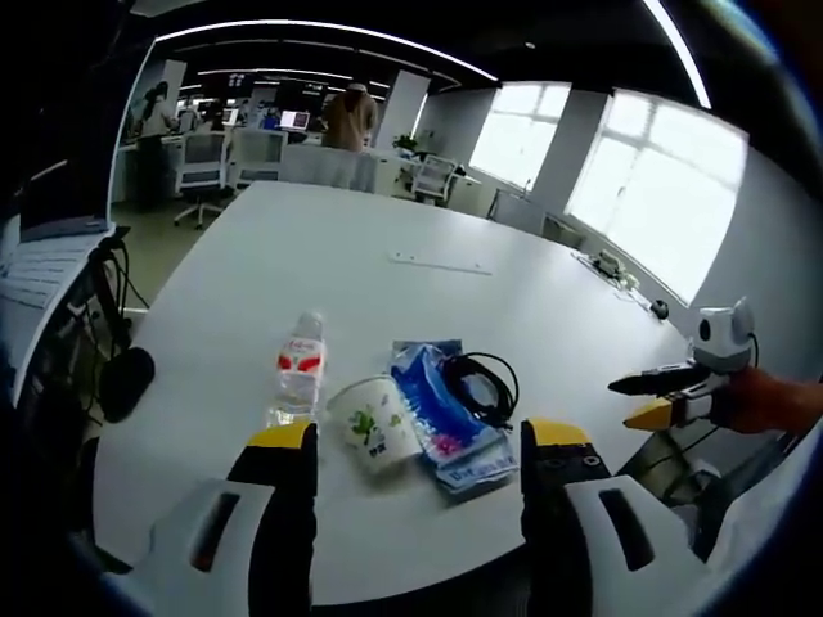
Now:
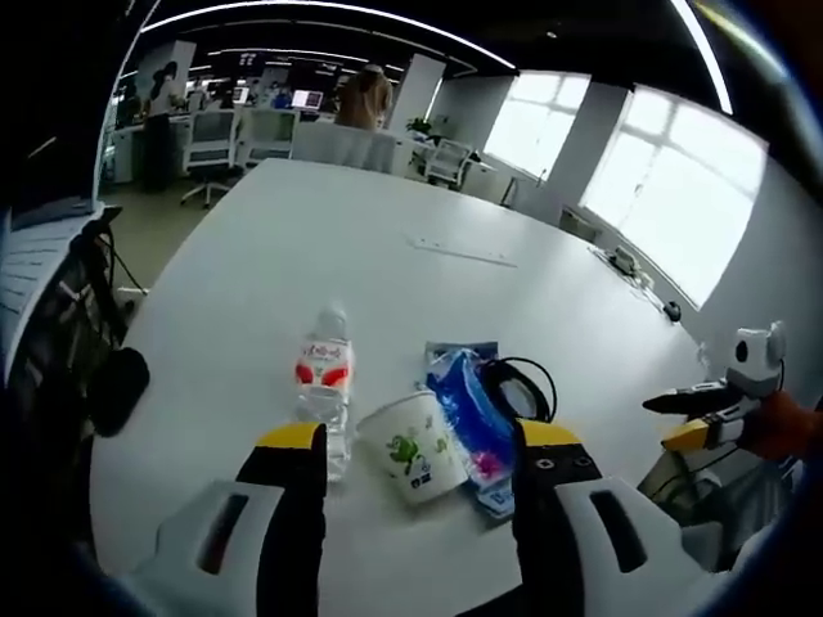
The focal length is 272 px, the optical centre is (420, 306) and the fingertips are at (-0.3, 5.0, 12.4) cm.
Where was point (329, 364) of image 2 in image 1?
[304, 354]
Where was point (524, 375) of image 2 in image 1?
[487, 370]
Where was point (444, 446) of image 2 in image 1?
[398, 421]
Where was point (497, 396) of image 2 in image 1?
[457, 387]
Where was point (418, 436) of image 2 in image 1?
[374, 411]
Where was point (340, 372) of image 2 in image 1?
[313, 361]
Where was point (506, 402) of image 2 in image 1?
[467, 393]
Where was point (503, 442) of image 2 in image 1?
[460, 425]
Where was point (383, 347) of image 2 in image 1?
[356, 346]
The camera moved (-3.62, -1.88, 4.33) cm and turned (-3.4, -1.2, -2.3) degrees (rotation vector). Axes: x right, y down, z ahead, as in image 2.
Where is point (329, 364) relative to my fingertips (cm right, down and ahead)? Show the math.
Match in image 1: (304, 354)
Lens distortion: small
Corrected for the turn = (304, 354) rotated by (3.4, 1.2, 2.3) degrees = (310, 333)
Parallax in y = 333 − 364 = -31 px
Pixels from centre = 333 − 306 = 27 px
Depth = (focal length × move down − pixels from centre × move ahead) / parallax = (272 × (-1.88) − 27 × 4.33) / (-31) = (-511.36 − 116.91) / (-31) = -628.27 / (-31) = 20.3 cm
Right of the camera ≈ -7.1 cm
Down from the camera ≈ 4.6 cm
From the fingertips = (right, down, depth) − fingertips = (-7.1, 4.6, 20.3) − (-0.3, 5.0, 12.4) = (-6.8, -0.4, 7.9) cm
Is that point where the fingertips would close? no
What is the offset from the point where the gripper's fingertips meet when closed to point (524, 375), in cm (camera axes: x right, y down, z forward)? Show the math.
Match in image 1: (487, 370)
Lens distortion: too large to triangulate
Depth ≈ 33.0 cm
Right of the camera ≈ 13.6 cm
Down from the camera ≈ 9.1 cm
From the fingertips = (right, down, depth) − fingertips = (13.6, 9.1, 33.0) − (-0.3, 5.0, 12.4) = (13.9, 4.1, 20.6) cm
Is that point where the fingertips would close? no
